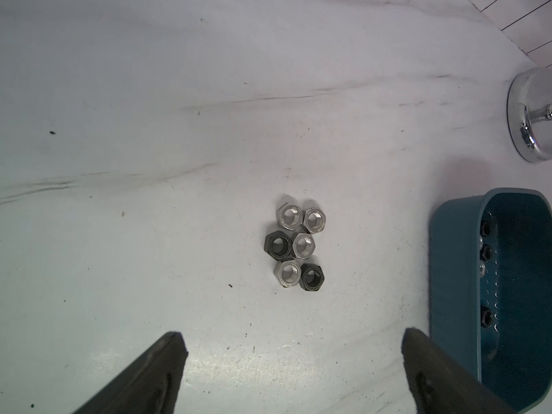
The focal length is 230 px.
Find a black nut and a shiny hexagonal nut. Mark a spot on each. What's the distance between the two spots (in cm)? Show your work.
Black nut: at (278, 245), depth ≈ 22.5 cm
Shiny hexagonal nut: at (287, 269), depth ≈ 22.8 cm
Gap in the image plane ≈ 2.5 cm
Depth gap = 22.8 - 22.5 = 0.3 cm
Distance = √(gap in the image plane² + depth gap²) = √(2.5² + 0.3²) = 2.5 cm
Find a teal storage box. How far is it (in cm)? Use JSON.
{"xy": [492, 312], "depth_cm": 33.6}
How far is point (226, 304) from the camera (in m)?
0.207
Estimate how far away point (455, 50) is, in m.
0.330
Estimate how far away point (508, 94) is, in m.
0.378
